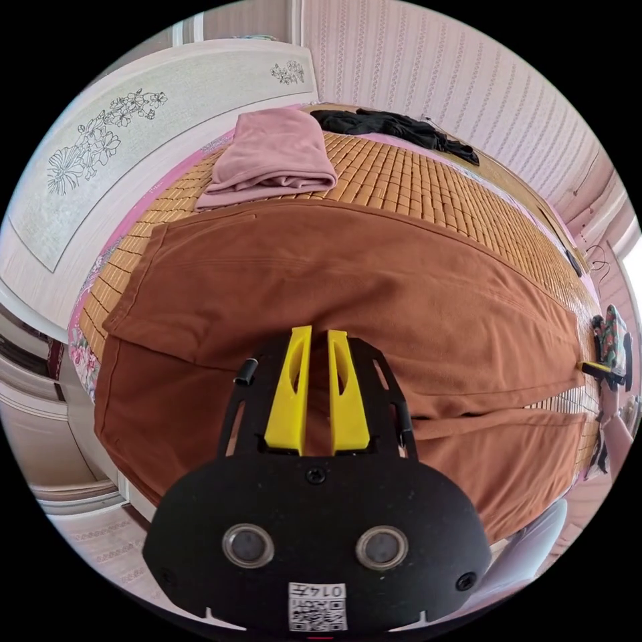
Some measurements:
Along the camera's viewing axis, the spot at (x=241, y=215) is 0.23 metres out.
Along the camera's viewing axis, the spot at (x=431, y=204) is 0.28 metres out.
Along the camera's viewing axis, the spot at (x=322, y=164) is 0.25 metres out.
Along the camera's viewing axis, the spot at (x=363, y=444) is 0.06 metres out.
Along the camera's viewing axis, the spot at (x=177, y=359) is 0.17 metres out.
